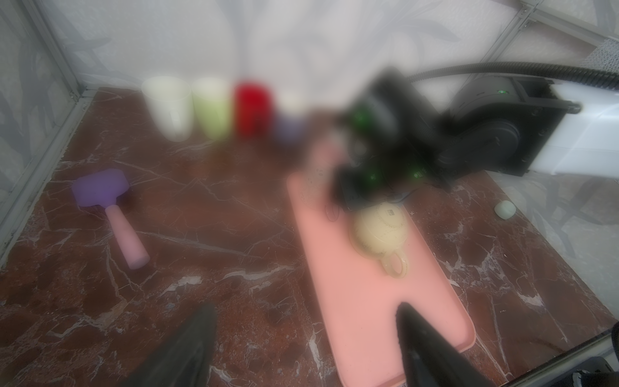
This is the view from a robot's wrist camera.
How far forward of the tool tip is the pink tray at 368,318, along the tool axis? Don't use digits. Seven inches.
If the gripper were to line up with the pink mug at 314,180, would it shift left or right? Right.
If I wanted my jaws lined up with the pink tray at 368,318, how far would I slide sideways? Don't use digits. Right by four inches.
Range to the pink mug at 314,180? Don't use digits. Sixteen inches.
